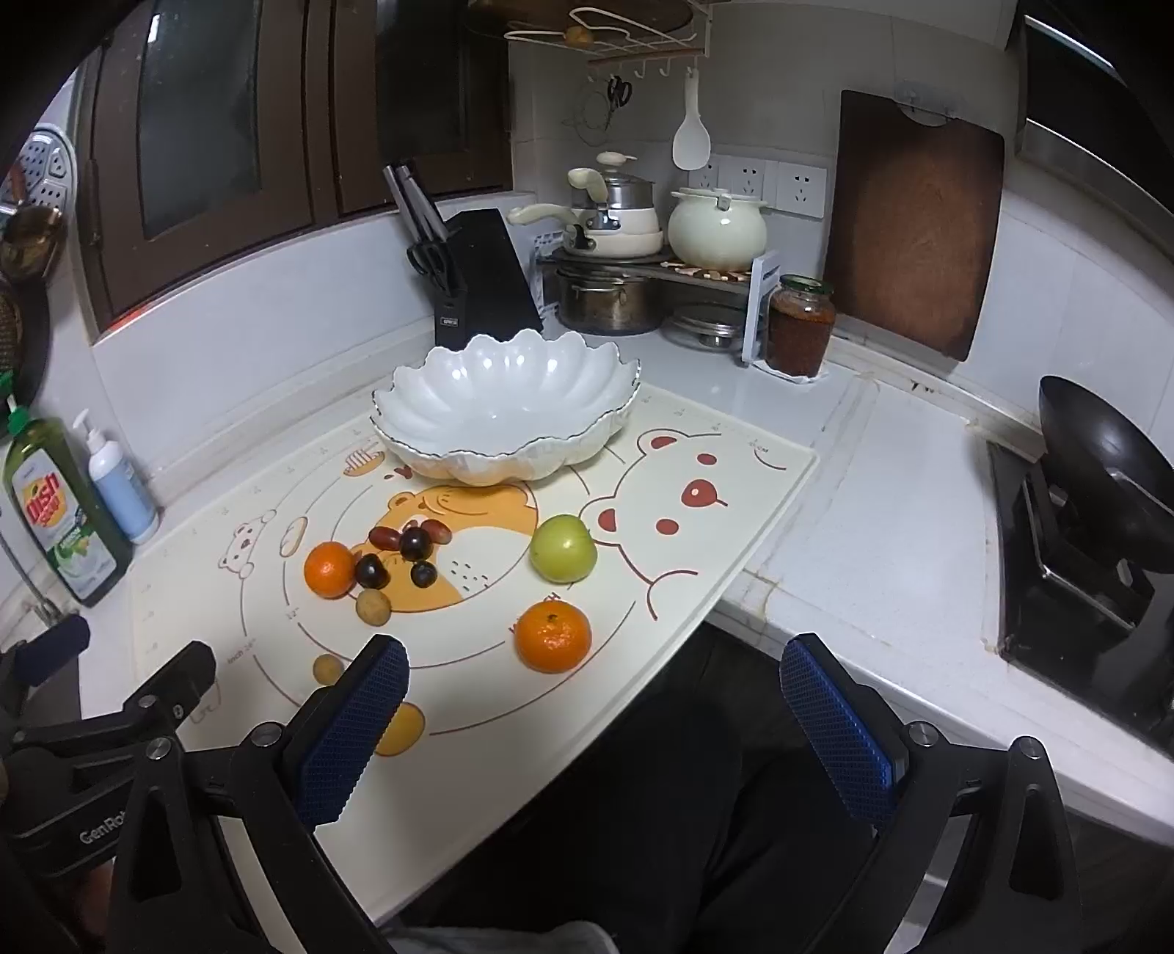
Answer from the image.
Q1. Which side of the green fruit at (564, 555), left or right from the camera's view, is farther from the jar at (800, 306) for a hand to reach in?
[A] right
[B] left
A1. B

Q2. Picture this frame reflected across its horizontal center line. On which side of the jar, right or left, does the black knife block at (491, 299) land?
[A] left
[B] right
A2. A

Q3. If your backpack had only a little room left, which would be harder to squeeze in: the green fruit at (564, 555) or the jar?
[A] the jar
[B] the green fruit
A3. A

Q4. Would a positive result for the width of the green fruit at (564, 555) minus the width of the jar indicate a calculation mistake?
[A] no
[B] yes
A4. B

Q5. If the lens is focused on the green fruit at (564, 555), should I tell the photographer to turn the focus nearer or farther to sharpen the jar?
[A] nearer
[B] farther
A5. B

